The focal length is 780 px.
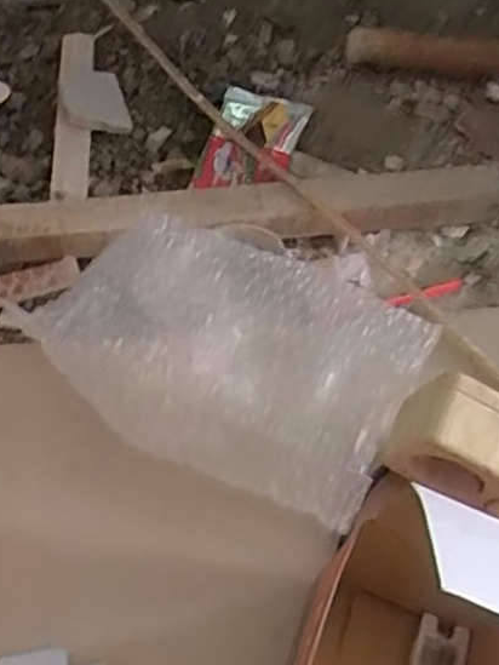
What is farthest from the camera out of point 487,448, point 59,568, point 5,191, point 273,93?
point 273,93

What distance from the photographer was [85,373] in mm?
415

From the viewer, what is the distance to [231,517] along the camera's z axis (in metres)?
0.410

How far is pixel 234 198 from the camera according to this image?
0.537m

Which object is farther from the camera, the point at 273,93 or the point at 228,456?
the point at 273,93

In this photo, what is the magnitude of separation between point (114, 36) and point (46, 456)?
0.389 metres

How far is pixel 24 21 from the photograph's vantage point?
0.678 metres

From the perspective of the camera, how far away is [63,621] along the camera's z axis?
0.397 metres

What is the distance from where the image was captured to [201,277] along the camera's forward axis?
43.9 cm

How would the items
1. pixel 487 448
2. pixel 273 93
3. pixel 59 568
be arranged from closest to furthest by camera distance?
pixel 487 448
pixel 59 568
pixel 273 93

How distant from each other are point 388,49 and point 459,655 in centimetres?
46.3

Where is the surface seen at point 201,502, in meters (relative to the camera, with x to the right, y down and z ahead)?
(-0.026, 0.091, 0.413)

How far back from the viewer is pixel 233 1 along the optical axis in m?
0.710

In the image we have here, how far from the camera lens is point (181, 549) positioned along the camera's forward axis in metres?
0.407

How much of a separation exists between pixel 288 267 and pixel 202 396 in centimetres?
9.3

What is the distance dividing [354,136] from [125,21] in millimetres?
222

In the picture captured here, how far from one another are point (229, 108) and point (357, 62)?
12.6 centimetres

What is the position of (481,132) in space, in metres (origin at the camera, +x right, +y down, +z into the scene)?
(0.177, -0.153, 0.608)

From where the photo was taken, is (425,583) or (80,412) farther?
(80,412)

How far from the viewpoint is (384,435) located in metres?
0.371

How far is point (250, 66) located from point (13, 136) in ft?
0.665

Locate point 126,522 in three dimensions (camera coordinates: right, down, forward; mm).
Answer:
(-66, 102, 415)

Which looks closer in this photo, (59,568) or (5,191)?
(59,568)
